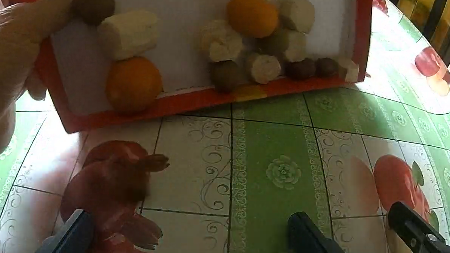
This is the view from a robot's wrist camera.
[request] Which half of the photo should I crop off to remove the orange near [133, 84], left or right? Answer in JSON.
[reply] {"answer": "left"}
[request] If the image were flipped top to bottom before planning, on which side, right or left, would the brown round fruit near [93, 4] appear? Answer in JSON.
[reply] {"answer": "left"}
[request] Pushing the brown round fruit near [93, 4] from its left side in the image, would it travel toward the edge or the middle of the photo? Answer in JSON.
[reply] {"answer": "the middle"}
